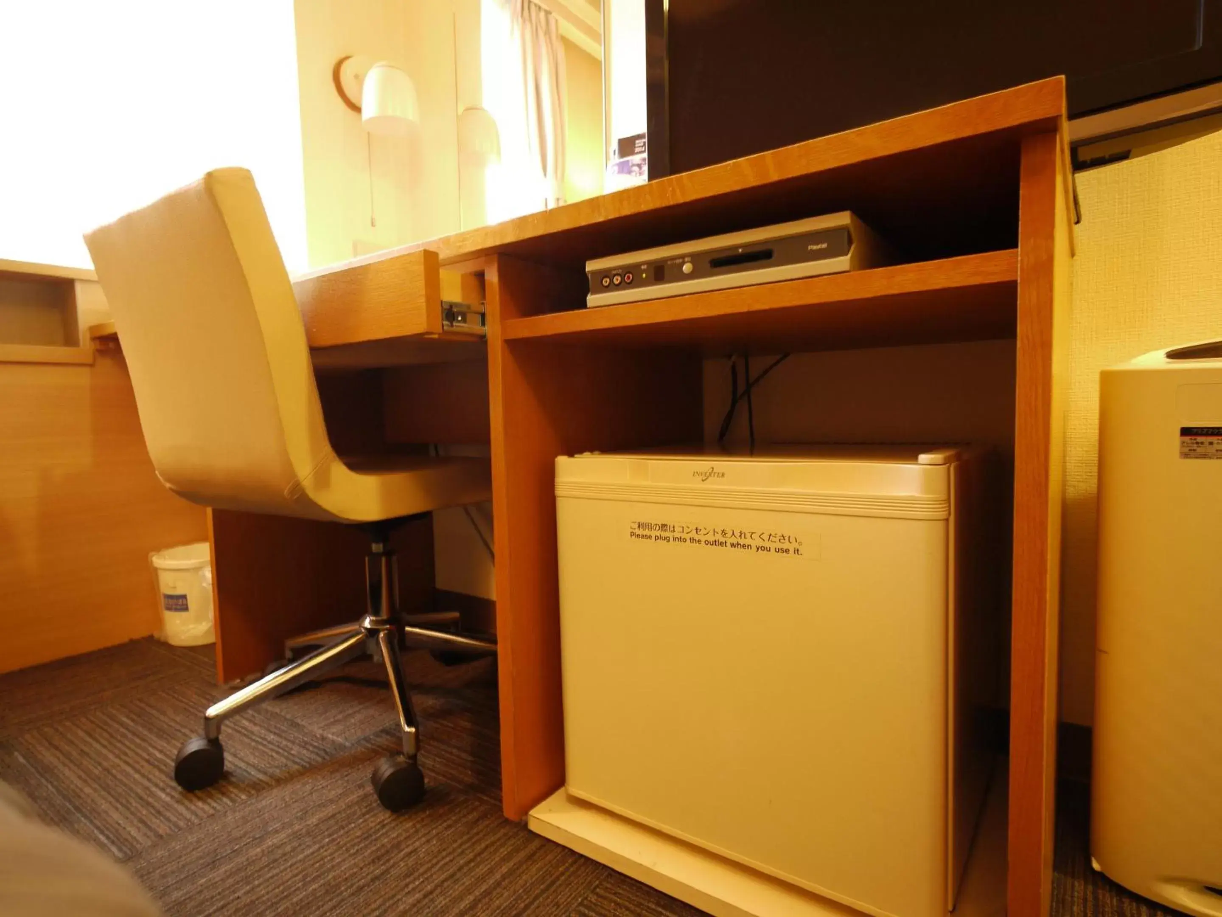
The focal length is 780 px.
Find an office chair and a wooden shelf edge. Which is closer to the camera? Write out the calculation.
Office chair: pixel (262, 433), depth ≈ 97.0 cm
Wooden shelf edge: pixel (777, 296), depth ≈ 75.3 cm
Compare the depths: 75.3 < 97.0
Closer to the camera: wooden shelf edge
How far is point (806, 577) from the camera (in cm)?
76.3
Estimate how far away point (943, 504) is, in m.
0.705
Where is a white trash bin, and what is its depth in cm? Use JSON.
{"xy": [186, 593], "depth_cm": 170.8}
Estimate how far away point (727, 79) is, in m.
1.190
